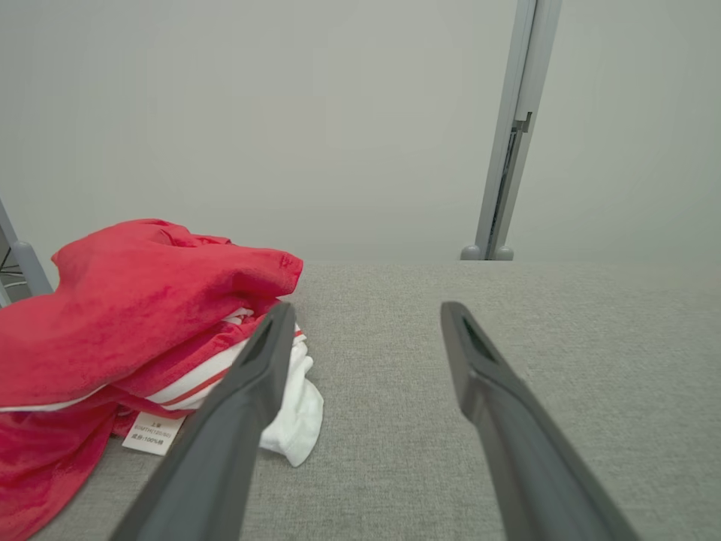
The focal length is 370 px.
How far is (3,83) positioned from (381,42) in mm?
659

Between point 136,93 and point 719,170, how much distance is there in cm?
111.7

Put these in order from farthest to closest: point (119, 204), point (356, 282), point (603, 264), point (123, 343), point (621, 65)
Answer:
point (119, 204)
point (621, 65)
point (603, 264)
point (356, 282)
point (123, 343)

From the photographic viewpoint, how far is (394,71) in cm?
63.4

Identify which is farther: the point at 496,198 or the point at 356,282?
the point at 496,198

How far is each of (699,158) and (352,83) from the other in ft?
2.26

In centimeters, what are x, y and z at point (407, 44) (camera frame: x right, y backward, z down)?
(7.7, -61.5, -37.2)

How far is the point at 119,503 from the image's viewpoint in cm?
18.3

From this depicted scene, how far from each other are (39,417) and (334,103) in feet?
1.99

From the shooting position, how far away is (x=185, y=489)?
0.190ft

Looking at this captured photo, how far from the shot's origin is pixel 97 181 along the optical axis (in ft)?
2.39

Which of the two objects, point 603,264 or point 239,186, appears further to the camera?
point 239,186

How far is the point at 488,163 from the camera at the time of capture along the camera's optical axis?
2.312 ft

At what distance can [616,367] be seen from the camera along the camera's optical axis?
0.862 feet

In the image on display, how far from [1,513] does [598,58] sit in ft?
2.87

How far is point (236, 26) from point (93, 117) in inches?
12.14

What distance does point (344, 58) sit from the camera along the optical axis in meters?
0.63

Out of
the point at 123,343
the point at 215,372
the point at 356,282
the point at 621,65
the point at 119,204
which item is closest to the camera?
the point at 123,343

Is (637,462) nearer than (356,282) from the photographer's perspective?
Yes

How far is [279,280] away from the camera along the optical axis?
276 mm

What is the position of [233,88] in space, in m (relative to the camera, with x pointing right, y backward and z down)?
(-0.217, -0.649, -0.313)

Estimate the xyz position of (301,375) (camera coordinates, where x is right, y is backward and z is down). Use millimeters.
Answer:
(-36, -225, 65)

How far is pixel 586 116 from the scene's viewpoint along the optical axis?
25.88 inches
